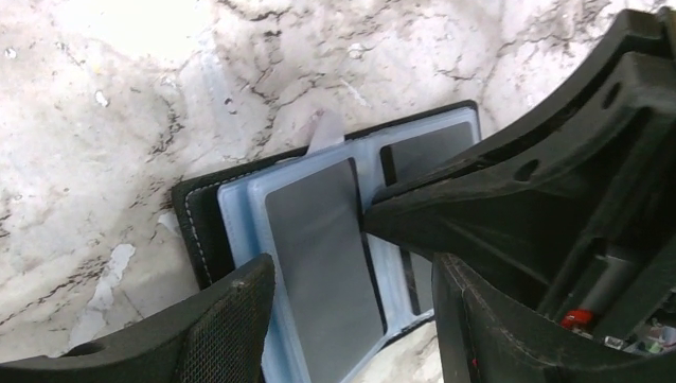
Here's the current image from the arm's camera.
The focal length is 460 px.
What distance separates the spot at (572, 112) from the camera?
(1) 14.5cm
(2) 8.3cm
(1) 14.5cm
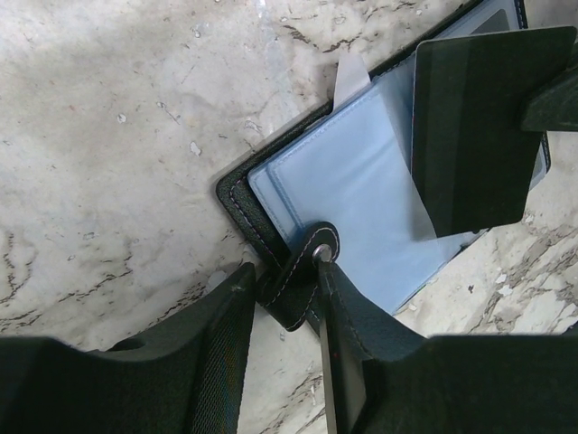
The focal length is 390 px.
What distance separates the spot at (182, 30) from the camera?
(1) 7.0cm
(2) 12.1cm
(2) 12.1cm
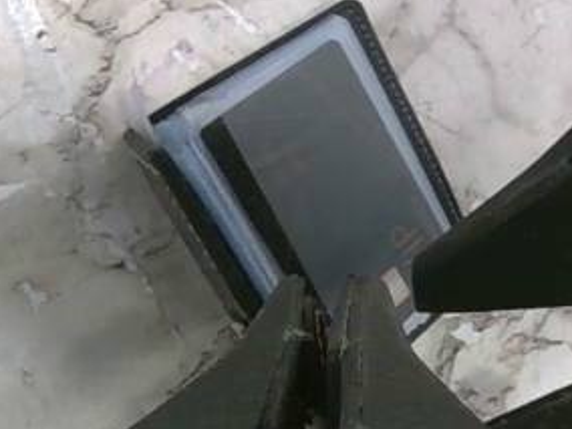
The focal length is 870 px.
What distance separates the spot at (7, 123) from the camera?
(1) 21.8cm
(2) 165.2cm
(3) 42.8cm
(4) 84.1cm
(1) 21.8cm
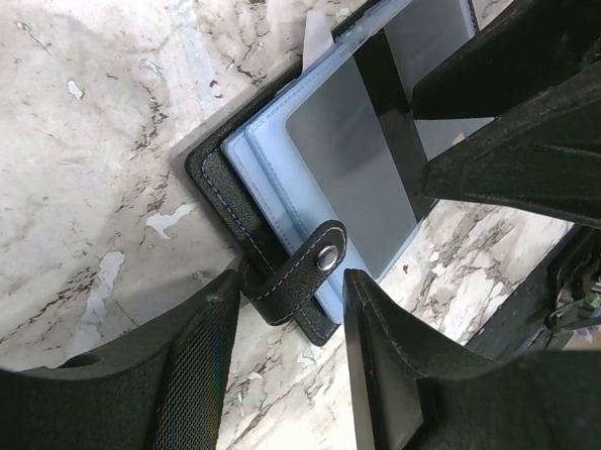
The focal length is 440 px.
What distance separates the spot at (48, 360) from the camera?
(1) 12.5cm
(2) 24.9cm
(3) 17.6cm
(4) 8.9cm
(1) 12.5cm
